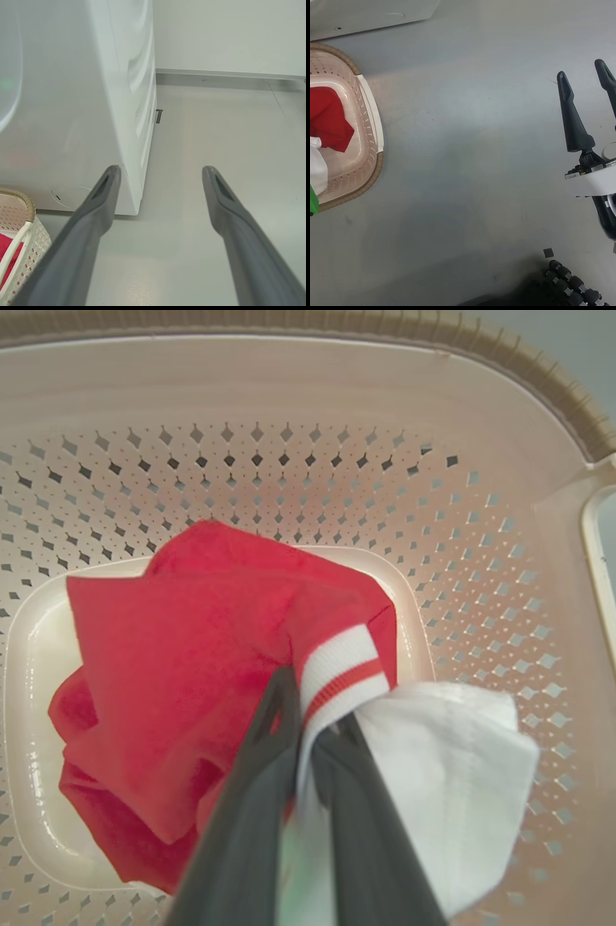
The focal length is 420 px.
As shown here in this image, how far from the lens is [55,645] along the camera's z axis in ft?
0.76

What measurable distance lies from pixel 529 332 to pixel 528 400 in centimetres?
7.2

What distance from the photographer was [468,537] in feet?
0.59

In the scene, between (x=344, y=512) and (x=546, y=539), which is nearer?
(x=546, y=539)

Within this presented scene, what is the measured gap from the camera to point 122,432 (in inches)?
6.20

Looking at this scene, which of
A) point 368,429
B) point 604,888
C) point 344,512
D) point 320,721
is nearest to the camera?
point 320,721

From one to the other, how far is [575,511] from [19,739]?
0.27 meters

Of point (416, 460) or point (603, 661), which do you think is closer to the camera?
point (603, 661)

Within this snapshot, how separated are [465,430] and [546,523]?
46 millimetres

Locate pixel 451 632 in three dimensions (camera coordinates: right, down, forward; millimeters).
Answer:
(71, 8, 207)

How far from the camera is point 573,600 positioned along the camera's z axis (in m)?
0.14

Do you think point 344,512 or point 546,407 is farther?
point 344,512

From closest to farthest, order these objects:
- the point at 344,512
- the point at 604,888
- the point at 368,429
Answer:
the point at 604,888
the point at 368,429
the point at 344,512

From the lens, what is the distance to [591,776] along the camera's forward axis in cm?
13.5

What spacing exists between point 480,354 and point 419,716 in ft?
0.39

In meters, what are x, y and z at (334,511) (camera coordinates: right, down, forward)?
(0.014, -0.056, 0.221)

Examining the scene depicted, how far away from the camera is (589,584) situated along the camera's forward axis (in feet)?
0.44

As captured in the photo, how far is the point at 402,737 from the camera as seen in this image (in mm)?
82

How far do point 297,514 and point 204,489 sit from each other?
5.0 cm

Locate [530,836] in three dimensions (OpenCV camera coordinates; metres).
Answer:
(0.081, 0.080, 0.151)

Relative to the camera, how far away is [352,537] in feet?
0.78

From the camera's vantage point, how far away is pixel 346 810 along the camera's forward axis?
0.213ft

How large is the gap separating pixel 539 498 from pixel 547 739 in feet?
0.29
